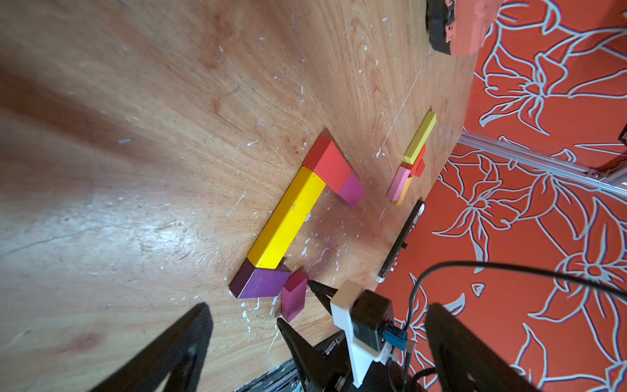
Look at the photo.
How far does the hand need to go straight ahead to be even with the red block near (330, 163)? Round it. It's 0.13 m.
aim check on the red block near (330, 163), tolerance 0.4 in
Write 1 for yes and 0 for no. 0
